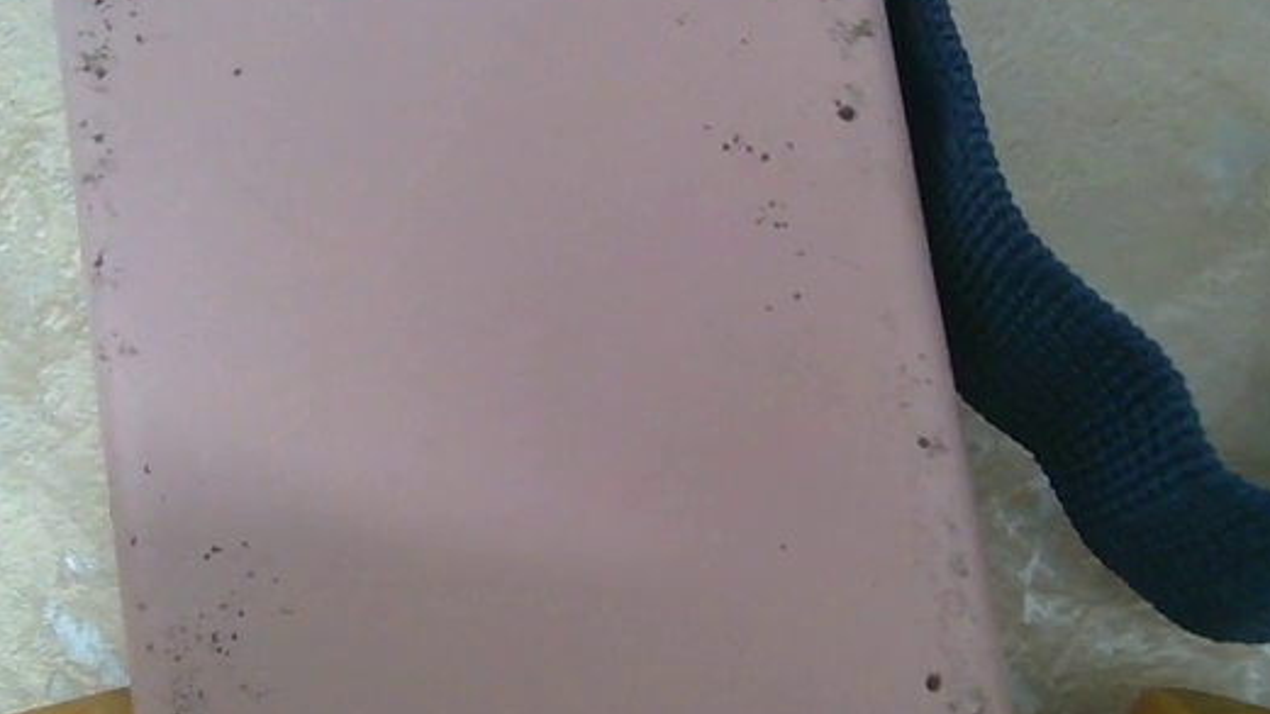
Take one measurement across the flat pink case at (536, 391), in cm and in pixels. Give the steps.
True size ~ 6.5 cm
Endpoints: (108, 440), (944, 346)
Apparent size = sqrt((944 - 108)**2 + (440 - 346)**2) = 841 px
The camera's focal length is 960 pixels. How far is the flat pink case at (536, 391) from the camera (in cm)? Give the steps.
Depth = focal length * true size / apparent size = 960 * 6.5 / 841 = 7.4 cm
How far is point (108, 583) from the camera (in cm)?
10.6
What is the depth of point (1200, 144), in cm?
9.7
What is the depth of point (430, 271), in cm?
7.4
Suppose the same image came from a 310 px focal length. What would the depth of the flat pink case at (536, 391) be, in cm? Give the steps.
Depth = focal length * true size / apparent size = 310 * 6.5 / 841 = 2.4 cm
